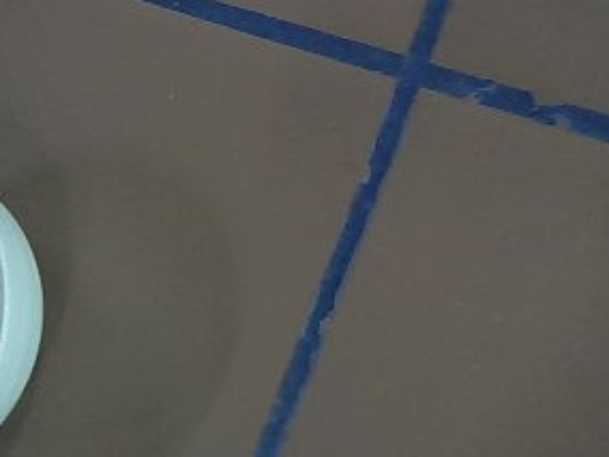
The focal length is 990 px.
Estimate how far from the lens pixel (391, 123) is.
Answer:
38.2 centimetres
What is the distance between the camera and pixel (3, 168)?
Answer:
44.9 centimetres
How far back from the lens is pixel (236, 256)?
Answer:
39.9 centimetres
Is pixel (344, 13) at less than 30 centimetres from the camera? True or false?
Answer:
false
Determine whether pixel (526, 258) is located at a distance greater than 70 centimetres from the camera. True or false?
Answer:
false
